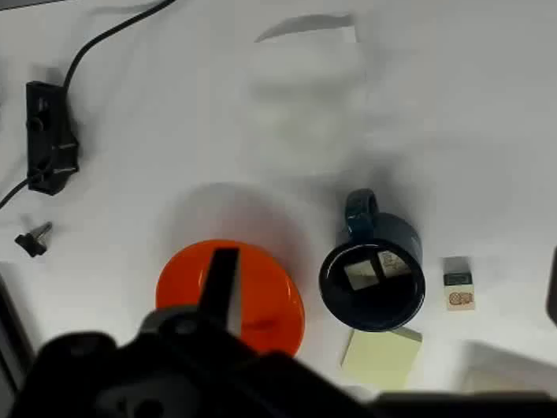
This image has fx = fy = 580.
[request] Quick one: depth of the crumpled white tissue located at <305, 109>?
[reply] About 585 mm.
[request] Quick one: depth of the orange bowl located at <278, 297>?
[reply] About 666 mm.
[request] Quick one: depth of the point at <509, 322>?
[reply] About 630 mm.
[request] Quick one: depth of the small stamp block located at <460, 297>?
[reply] About 607 mm.
[request] Quick one: depth of the dark blue mug located at <365, 306>?
[reply] About 596 mm.
[request] Quick one: depth of the point at <230, 67>?
[reply] About 591 mm.
[request] Are the camera and the point at <155, 184> separated by more than 300 mm?
[reply] Yes.
